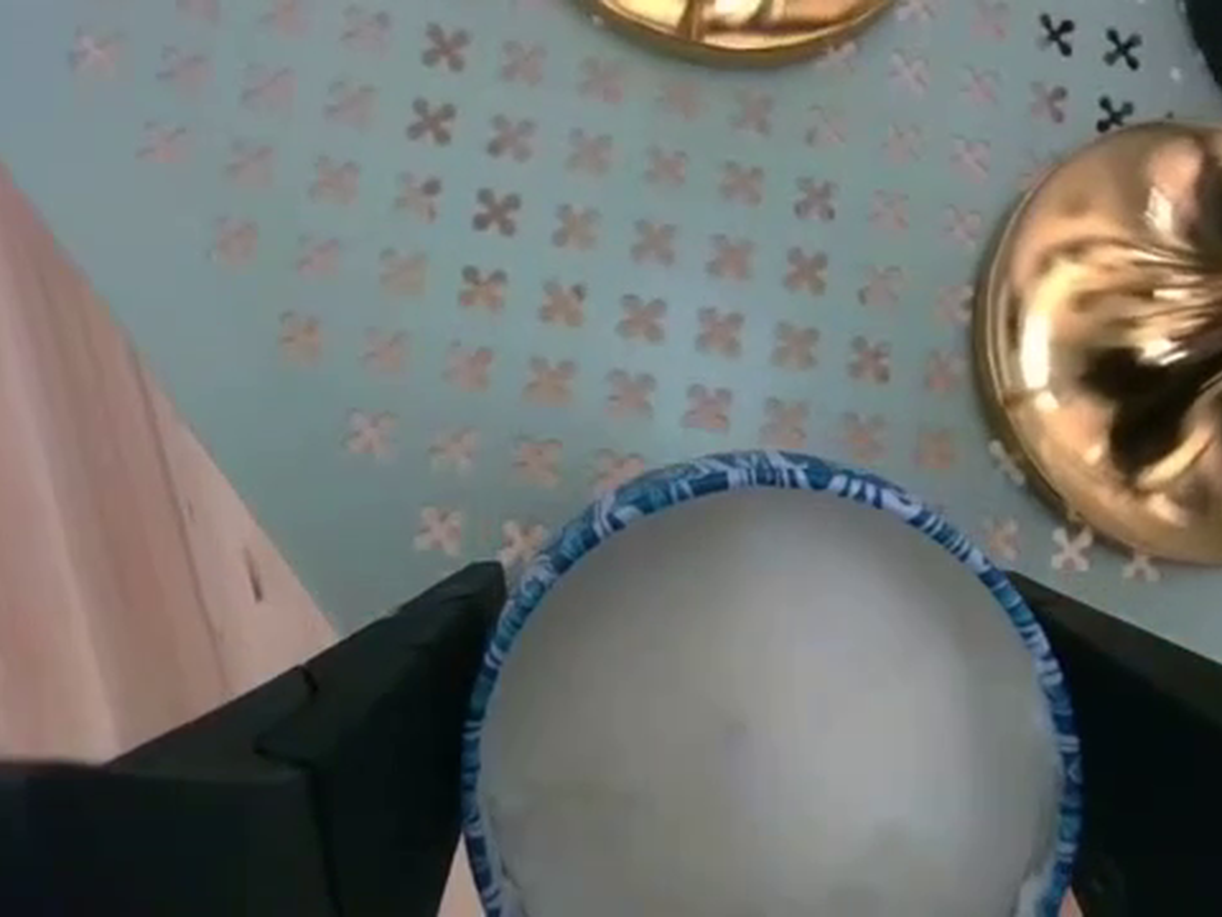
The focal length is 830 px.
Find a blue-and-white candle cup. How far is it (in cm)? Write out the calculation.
Position in the image: (772, 689)
Opposite edges: (477, 683), (1065, 683)
Size in the image = 1065 − 477 = 588 px
Actual size ≈ 5.6 cm
Distance = focal length × actual size ÷ size in the image = 830 × 5.6 ÷ 588 = 7.9 cm
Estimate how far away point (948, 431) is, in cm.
12.2
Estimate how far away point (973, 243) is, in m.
0.125
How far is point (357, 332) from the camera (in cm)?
11.4
